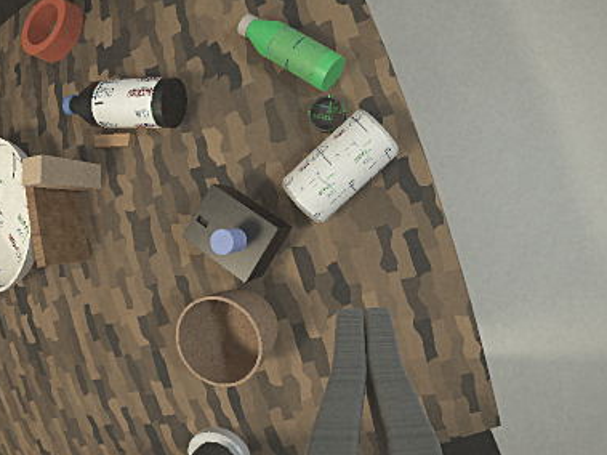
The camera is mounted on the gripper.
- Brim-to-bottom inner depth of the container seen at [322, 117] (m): 0.017 m
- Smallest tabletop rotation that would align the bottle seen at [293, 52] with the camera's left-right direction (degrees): 35 deg
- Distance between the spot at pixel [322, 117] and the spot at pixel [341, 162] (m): 0.096 m
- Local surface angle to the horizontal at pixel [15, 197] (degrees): 0 deg
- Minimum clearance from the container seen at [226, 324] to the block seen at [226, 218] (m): 0.019 m
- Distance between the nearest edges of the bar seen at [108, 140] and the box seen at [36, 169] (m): 0.024 m
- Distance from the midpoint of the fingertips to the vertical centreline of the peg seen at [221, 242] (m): 0.161 m
